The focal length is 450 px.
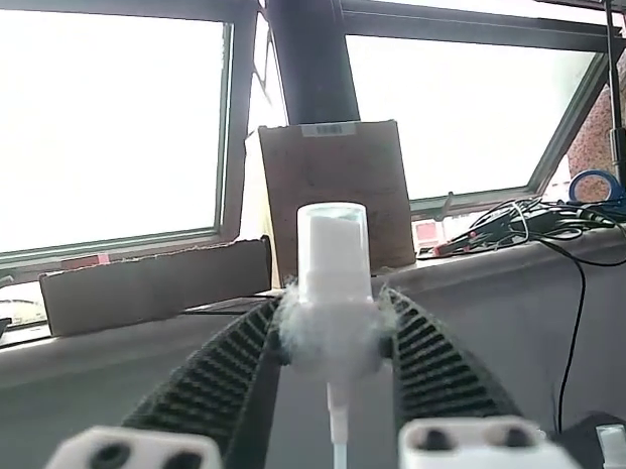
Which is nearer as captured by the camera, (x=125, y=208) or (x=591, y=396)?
(x=591, y=396)

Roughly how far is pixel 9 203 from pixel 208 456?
0.762 m

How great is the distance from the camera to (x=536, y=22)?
0.948 m

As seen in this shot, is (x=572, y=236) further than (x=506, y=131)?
No

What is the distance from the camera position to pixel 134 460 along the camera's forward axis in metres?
0.075

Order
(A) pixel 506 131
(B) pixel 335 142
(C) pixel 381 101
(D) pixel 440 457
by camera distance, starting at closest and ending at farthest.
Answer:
(D) pixel 440 457
(B) pixel 335 142
(C) pixel 381 101
(A) pixel 506 131

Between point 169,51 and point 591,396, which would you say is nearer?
point 591,396

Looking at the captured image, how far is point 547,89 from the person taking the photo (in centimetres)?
108.5

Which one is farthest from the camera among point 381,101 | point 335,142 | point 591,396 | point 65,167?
point 381,101

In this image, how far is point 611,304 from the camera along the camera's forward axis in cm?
68.0

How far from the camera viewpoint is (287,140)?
0.517m

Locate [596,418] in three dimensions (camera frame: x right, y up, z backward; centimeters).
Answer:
(40.4, -26.2, -64.7)

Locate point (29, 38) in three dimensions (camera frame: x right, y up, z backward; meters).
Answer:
(-0.415, 0.286, -0.667)

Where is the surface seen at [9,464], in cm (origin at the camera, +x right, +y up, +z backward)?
(-23.7, -17.9, -35.2)

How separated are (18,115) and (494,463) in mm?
794

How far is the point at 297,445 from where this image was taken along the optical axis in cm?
45.7

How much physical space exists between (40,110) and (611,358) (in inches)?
36.47

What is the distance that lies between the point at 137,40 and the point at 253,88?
0.195 meters

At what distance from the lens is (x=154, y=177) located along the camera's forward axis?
0.770 metres

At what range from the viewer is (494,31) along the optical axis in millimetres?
914

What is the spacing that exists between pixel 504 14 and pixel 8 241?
0.986 metres

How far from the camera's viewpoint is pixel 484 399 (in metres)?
0.090

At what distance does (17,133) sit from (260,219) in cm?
42.6
